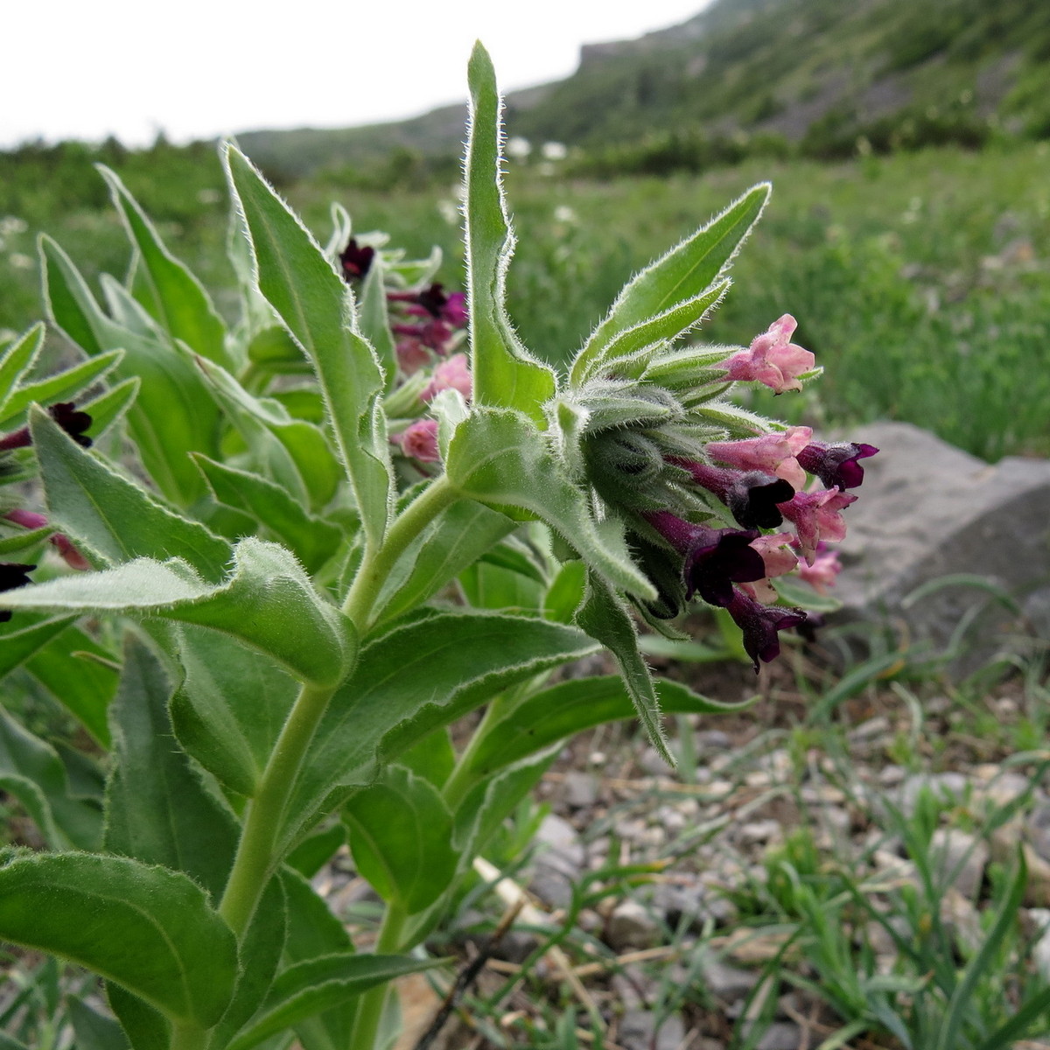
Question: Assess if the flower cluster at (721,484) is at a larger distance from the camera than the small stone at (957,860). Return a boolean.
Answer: false

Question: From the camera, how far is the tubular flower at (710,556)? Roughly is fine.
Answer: 0.22 m

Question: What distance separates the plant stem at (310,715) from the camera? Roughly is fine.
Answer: 0.25 m

